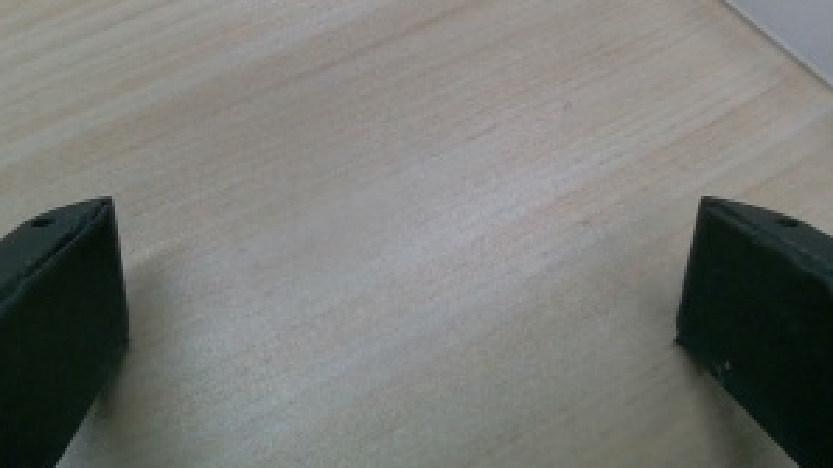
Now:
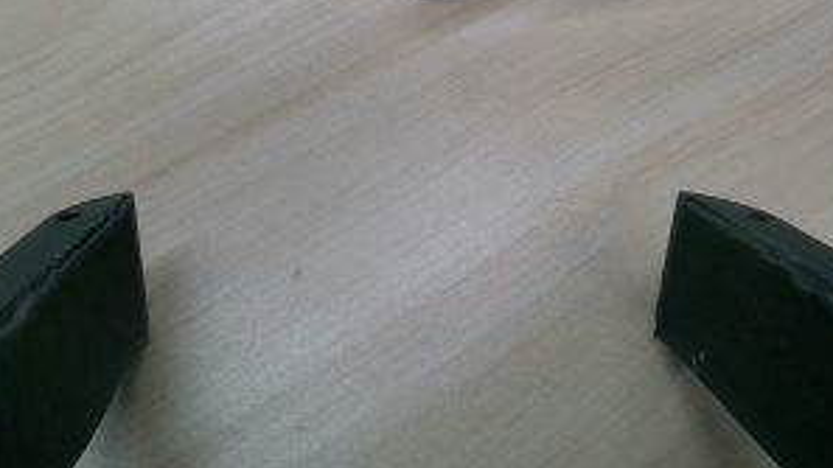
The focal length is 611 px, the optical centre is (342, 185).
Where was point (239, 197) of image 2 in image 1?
[498, 49]
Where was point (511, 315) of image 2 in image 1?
[752, 160]
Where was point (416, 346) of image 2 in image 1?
[669, 177]
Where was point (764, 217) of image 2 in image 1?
on the gripper
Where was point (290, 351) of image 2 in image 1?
[557, 172]
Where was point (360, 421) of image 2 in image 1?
[626, 230]
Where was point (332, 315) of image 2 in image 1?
[591, 147]
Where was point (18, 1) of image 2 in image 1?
out of view
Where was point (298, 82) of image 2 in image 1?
out of view
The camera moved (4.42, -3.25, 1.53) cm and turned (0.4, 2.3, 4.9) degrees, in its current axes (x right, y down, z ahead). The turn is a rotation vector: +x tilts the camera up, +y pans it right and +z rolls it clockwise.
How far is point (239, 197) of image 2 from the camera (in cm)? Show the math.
Same point in image 1: (498, 49)
Lens distortion: small
With the camera's turn undone = (498, 49) rotated by (-0.4, -2.3, -4.9) degrees = (460, 43)
Shift in x = 460 − 239 = 221 px
Pixels from centre = 460 − 342 = 118 px
Depth = (focal length × move right − pixels from centre × move ahead) ÷ shift = (611 × 4.42 − 118 × 1.53) ÷ 221 = (2700.62 − 180.54) ÷ 221 = 2520.08 ÷ 221 = 11.4 cm
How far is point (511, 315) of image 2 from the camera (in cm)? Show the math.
Same point in image 1: (752, 160)
Lens distortion: small
With the camera's turn undone = (752, 160) rotated by (-0.4, -2.3, -4.9) degrees = (714, 132)
Shift in x = 714 − 511 = 203 px
Pixels from centre = 714 − 342 = 372 px
Depth = (focal length × move right − pixels from centre × move ahead) ÷ shift = (611 × 4.42 − 372 × 1.53) ÷ 203 = (2700.62 − 569.16) ÷ 203 = 2131.46 ÷ 203 = 10.5 cm
